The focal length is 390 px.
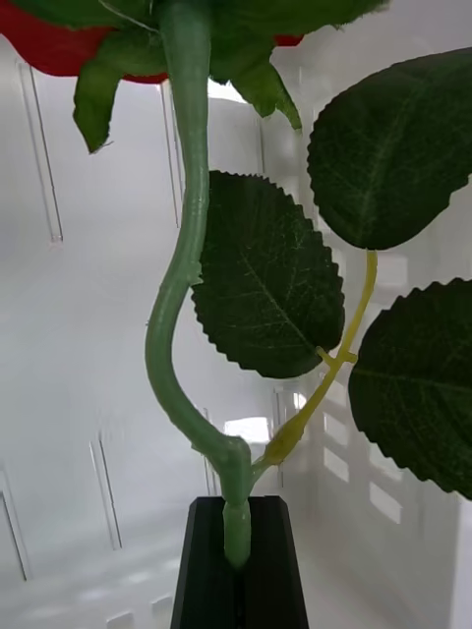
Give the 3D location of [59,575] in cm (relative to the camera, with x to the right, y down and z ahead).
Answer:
(-9.5, 14.4, 21.1)

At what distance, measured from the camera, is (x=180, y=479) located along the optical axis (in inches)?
8.92

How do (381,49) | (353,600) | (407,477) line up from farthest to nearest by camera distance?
(353,600), (407,477), (381,49)

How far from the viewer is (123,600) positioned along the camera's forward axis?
0.225 m

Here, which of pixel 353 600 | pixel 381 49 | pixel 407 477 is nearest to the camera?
pixel 381 49

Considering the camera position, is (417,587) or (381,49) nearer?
(381,49)

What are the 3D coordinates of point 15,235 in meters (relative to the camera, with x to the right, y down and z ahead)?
(-0.096, -0.036, 0.172)

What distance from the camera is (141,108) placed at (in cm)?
18.0

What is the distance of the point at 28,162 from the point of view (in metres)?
0.168

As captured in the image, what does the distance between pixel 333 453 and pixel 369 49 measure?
21.3 centimetres

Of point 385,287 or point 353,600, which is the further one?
point 353,600

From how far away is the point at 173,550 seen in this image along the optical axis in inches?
9.18

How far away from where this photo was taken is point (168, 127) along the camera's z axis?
18.6cm

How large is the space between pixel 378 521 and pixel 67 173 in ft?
0.782

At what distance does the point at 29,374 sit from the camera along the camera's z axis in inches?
7.32

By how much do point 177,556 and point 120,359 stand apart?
0.433ft

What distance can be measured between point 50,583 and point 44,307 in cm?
15.4

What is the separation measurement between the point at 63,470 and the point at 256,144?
20.0 cm

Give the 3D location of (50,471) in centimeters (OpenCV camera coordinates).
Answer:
(-9.3, 8.1, 19.9)

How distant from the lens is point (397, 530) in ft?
0.649

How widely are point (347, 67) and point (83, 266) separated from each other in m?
0.155

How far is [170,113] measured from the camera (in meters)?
0.186
